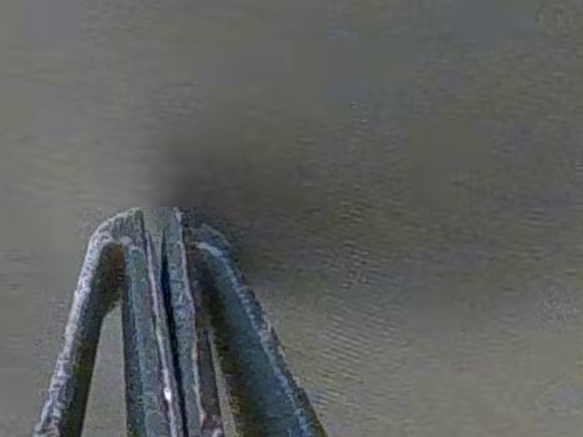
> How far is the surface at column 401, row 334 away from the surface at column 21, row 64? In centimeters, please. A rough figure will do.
10
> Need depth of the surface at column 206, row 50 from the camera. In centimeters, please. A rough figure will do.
17
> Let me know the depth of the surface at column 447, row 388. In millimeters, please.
184
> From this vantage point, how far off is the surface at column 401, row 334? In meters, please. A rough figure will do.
0.18
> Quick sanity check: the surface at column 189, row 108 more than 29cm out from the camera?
No
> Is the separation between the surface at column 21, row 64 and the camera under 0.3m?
Yes
